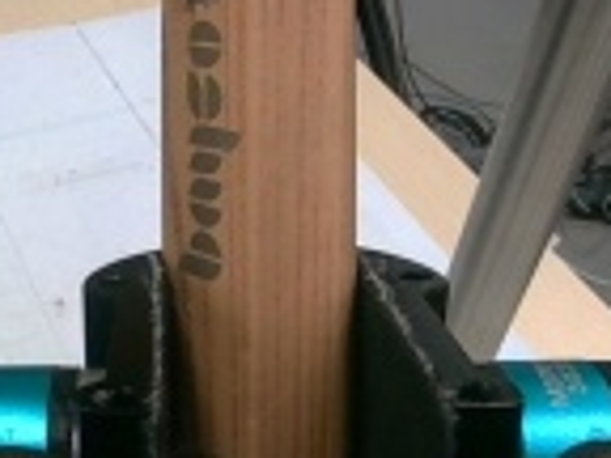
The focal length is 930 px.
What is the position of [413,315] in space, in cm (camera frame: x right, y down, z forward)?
(1.0, 0.9, 9.2)

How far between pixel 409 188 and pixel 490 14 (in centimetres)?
161.5

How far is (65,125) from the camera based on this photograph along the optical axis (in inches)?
26.41

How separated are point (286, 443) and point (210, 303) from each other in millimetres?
17

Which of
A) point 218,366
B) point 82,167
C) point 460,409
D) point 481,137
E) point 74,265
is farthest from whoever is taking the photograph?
point 481,137

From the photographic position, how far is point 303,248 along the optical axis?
98mm

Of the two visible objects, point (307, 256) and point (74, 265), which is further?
point (74, 265)

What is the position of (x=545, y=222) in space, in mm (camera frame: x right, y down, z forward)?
(50, -1, 207)

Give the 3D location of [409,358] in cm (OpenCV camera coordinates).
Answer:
(0.9, 1.2, 8.6)

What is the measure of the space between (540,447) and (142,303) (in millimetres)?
41

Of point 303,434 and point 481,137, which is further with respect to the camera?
point 481,137

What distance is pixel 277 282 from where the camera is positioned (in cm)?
9.7

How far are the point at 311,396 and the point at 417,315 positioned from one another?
15 mm

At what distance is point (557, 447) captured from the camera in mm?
79

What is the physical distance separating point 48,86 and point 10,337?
25.6 centimetres

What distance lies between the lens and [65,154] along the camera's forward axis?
2.121 feet

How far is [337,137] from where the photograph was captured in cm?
10.0

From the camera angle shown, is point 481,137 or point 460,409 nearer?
point 460,409

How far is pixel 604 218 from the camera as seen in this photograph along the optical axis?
170.2 centimetres

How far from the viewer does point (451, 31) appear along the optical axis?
6.952 ft

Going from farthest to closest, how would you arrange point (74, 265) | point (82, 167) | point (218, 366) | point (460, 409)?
point (82, 167) > point (74, 265) > point (218, 366) > point (460, 409)

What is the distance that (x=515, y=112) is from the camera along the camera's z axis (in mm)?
193
